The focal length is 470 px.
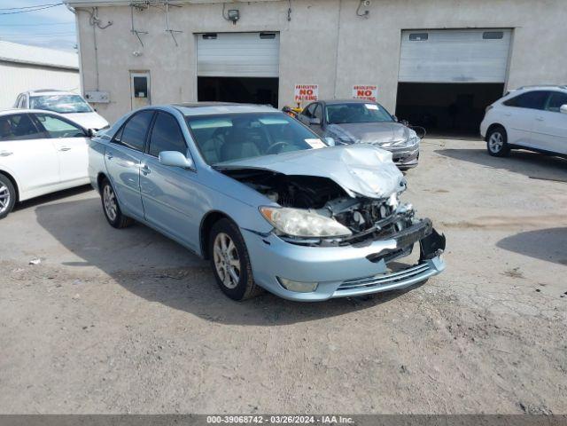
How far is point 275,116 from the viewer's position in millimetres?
5176

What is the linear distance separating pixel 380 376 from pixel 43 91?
13382 mm

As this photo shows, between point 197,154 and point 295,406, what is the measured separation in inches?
96.2

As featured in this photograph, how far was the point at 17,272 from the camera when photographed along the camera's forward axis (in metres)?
4.78

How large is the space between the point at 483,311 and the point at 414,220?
0.93 metres

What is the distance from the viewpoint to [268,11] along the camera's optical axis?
16.7 meters

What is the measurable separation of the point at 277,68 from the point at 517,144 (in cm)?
952

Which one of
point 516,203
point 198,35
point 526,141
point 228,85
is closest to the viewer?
point 516,203

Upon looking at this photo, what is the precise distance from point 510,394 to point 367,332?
3.37 ft

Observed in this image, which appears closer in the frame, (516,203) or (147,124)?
(147,124)

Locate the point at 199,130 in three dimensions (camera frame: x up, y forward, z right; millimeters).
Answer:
(801, 4582, -819)

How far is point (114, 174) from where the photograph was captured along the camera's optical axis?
5.75 meters

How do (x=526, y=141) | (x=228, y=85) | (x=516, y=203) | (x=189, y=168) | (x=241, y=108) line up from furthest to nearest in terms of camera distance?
(x=228, y=85) → (x=526, y=141) → (x=516, y=203) → (x=241, y=108) → (x=189, y=168)

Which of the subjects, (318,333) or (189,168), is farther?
(189,168)

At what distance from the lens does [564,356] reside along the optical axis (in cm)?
316

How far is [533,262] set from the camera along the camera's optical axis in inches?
192

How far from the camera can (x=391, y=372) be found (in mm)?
3037

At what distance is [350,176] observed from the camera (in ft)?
12.5

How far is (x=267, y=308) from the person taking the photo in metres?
3.88

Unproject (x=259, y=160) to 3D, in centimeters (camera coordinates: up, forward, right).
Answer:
(46, 409, -21)

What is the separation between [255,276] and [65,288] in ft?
6.41

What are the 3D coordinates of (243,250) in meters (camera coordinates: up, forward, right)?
(-0.30, 3.69, -0.32)
